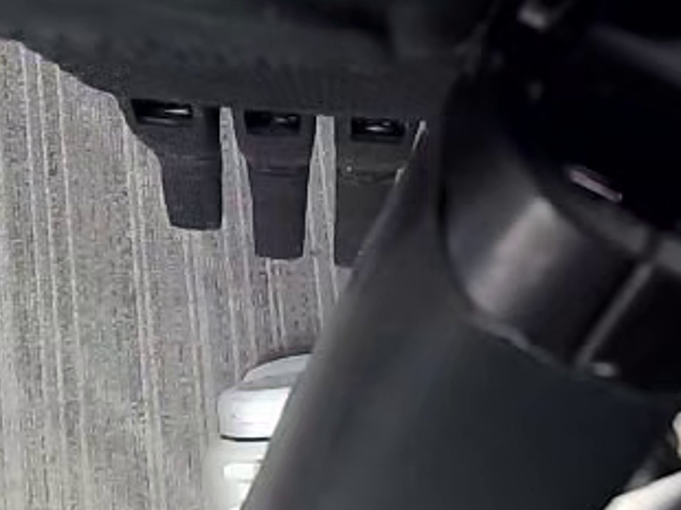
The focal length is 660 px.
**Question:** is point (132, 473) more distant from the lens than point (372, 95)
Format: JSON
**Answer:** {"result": true}

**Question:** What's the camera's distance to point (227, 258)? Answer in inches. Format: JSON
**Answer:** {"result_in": 24.1}

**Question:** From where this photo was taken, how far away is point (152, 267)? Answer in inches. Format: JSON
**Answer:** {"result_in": 23.9}

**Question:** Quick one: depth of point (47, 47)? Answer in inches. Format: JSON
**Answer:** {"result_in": 2.7}

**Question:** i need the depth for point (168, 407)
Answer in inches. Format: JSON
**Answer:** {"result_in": 23.1}

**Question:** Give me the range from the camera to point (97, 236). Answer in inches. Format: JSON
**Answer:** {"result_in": 23.9}

